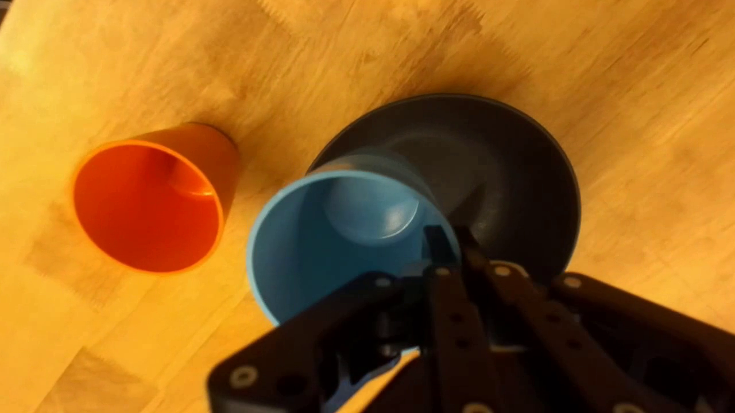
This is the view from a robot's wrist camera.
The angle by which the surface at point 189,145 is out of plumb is 8 deg.
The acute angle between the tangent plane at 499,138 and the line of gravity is 24 deg.
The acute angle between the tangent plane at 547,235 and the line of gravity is 21 deg.
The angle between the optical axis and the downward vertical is 24 deg.
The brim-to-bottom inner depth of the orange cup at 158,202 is 8.3 centimeters.
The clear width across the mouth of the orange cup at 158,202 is 7.2 centimeters.
